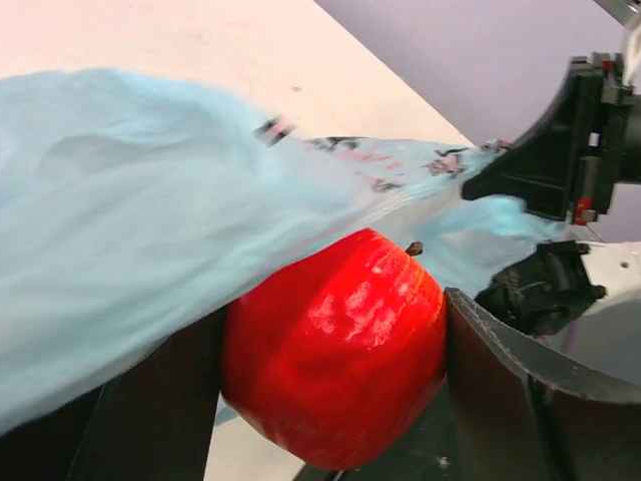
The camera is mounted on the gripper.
> distance camera pixel 535,364
Options: 7.8 centimeters | 11.7 centimeters
7.8 centimeters
> Pixel 177,448 further away than pixel 622,371?
Options: No | Yes
No
> Could you estimate how far pixel 508,152 is from the camera?
Options: 11.8 centimeters | 29.8 centimeters | 18.8 centimeters | 7.5 centimeters
29.8 centimeters
> Which is nearer in depth, pixel 338,70 or pixel 357,396?
Options: pixel 338,70 | pixel 357,396
pixel 357,396
> Taking depth into account, what's the distance between pixel 177,448 and pixel 338,70?
Options: 63.8 centimeters | 117.5 centimeters
63.8 centimeters
